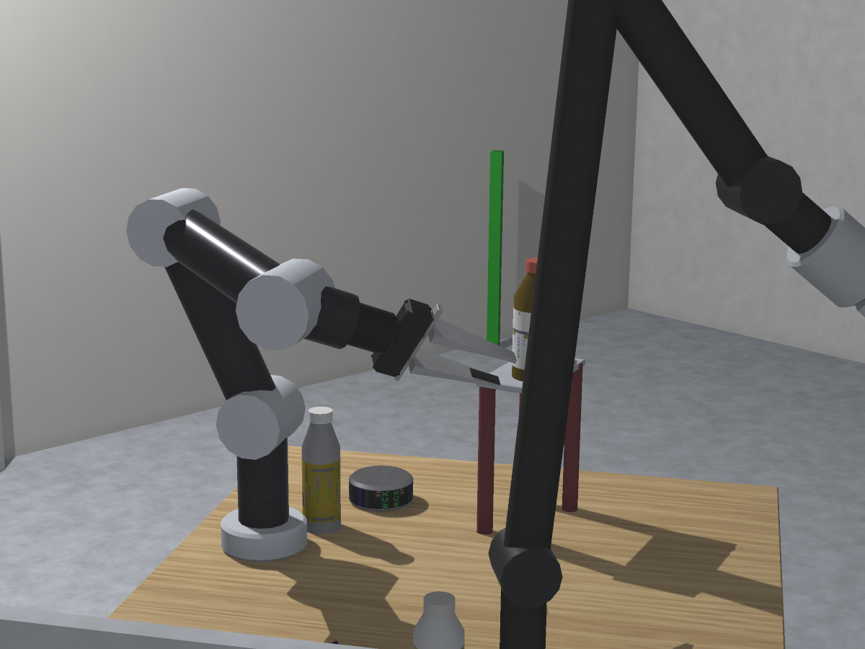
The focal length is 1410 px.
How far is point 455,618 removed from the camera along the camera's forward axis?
1.335m

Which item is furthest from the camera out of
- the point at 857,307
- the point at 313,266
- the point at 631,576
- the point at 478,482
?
the point at 478,482

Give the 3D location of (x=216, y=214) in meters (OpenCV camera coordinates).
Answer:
(-0.256, -0.130, 1.678)

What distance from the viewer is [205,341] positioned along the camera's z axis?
164.8 cm

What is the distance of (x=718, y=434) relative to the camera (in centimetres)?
409.9

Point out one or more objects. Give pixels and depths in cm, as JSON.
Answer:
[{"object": "bottle", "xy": [321, 474], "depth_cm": 174.1}]

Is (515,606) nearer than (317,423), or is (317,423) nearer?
(515,606)

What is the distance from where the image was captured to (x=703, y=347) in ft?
16.487

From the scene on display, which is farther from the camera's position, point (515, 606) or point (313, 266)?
point (313, 266)

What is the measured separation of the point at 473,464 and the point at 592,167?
0.864 meters

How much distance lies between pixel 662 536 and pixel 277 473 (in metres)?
0.486

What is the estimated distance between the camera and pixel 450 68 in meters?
4.691

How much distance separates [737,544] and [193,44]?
271.1 cm

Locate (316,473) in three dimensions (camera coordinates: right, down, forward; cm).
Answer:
(-14.3, 18.3, 174.1)

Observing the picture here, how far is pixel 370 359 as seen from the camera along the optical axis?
469.3cm

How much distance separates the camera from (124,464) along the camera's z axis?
381.6cm

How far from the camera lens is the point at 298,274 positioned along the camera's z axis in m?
1.453

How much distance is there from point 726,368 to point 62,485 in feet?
7.423
